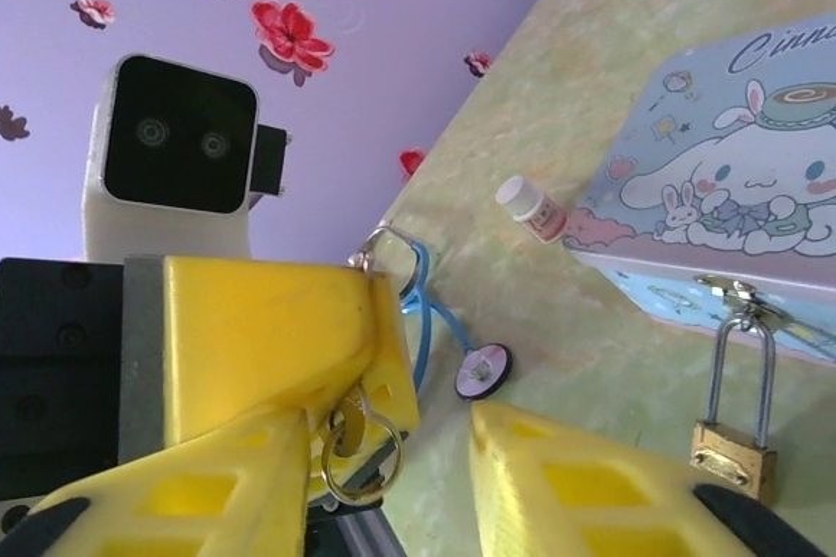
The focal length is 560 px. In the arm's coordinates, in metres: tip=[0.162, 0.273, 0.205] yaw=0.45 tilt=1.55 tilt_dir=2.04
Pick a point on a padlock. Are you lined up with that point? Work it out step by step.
Padlock: pixel (738, 456)
Spot straight below the gripper: (389, 431)
Gap right in the image ≈ 0.015 m
Gap up in the image ≈ 0.081 m (measured parallel to the ground, though from here the point appears below the landing spot)
Image right, in the arm's axes = (cos(yaw), sin(yaw)) = (cos(0.45), sin(0.45)) = (0.900, 0.435)
Image up, in the arm's axes = (-sin(yaw), cos(yaw)) = (-0.435, 0.900)
Move = gap right × image right + gap up × image up = 0.015 × (0.900, 0.435) + 0.081 × (-0.435, 0.900) = (-0.022, 0.079) m
Target = tip + move = (0.162, 0.273) + (-0.022, 0.079) = (0.140, 0.352) m
Length of the move = √((-0.022)² + 0.079²) = 0.082 m
Lined up (within 0.02 m)? 0.082 ≥ 0.02, so no
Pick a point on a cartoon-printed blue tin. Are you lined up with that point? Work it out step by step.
Cartoon-printed blue tin: pixel (715, 178)
Spot straight below the gripper: (389, 431)
Gap right in the image ≈ 0.081 m
Gap up in the image ≈ 0.145 m
Image right, in the arm's axes = (cos(yaw), sin(yaw)) = (cos(0.45), sin(0.45)) = (0.900, 0.435)
Image up, in the arm's axes = (-sin(yaw), cos(yaw)) = (-0.435, 0.900)
Move = gap right × image right + gap up × image up = 0.081 × (0.900, 0.435) + 0.145 × (-0.435, 0.900) = (0.010, 0.166) m
Target = tip + move = (0.162, 0.273) + (0.010, 0.166) = (0.172, 0.439) m
Length of the move = √(0.010² + 0.166²) = 0.166 m
Lined up (within 0.02 m)? 0.166 ≥ 0.02, so no
